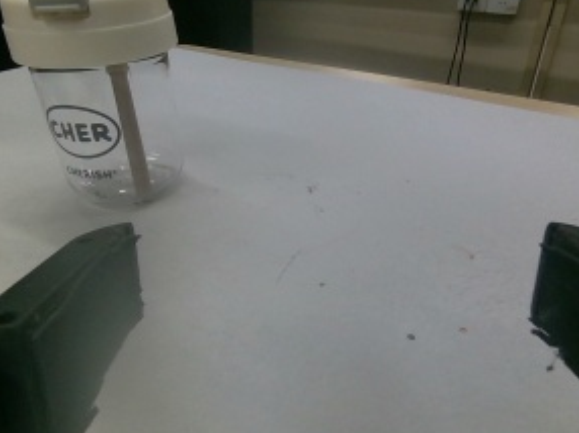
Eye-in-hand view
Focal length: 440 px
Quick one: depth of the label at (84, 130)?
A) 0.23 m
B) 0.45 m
A) 0.23 m
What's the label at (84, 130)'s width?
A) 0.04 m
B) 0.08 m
A) 0.04 m
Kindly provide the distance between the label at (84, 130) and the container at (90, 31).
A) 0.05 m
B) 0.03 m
A) 0.05 m
